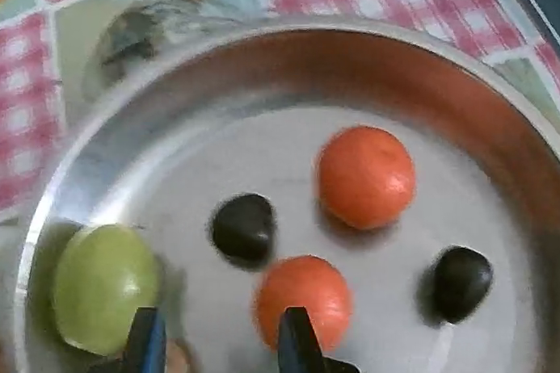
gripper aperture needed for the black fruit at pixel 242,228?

1.0 in

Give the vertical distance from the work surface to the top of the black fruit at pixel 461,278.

1.0 in

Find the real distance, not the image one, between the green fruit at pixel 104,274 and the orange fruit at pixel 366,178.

3.9 in

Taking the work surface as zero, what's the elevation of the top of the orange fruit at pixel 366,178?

1.3 in

